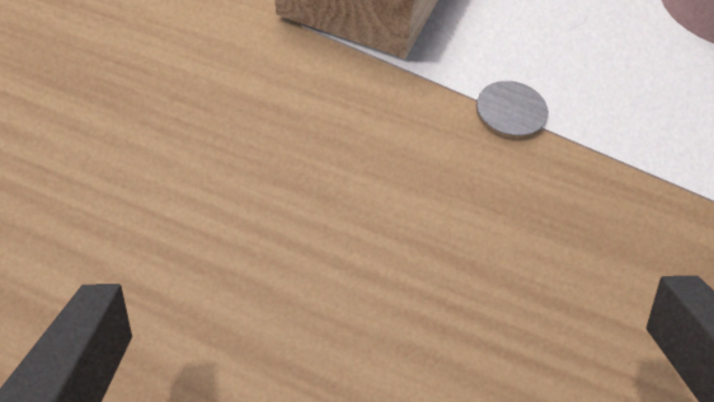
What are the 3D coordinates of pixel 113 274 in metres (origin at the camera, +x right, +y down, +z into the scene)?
(-0.066, 0.020, 0.158)

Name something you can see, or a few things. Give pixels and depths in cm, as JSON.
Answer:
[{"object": "coin", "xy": [512, 110], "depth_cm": 19.1}]

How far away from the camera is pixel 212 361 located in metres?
0.15

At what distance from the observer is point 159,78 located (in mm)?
197

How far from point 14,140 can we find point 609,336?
0.18 m

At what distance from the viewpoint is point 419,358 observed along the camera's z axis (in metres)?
0.15

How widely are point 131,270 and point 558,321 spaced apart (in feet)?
0.38

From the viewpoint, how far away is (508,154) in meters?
0.19

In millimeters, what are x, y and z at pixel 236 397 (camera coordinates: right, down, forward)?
(-29, 48, 143)

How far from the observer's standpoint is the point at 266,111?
0.19 m

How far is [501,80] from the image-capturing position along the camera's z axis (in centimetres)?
20.1

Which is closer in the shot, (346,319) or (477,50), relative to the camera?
(346,319)

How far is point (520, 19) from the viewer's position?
0.715 feet

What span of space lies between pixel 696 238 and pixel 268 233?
0.411ft

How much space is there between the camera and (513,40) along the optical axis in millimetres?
212

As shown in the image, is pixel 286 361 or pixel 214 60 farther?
pixel 214 60

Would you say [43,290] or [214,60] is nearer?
[43,290]

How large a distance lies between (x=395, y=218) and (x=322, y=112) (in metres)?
0.05
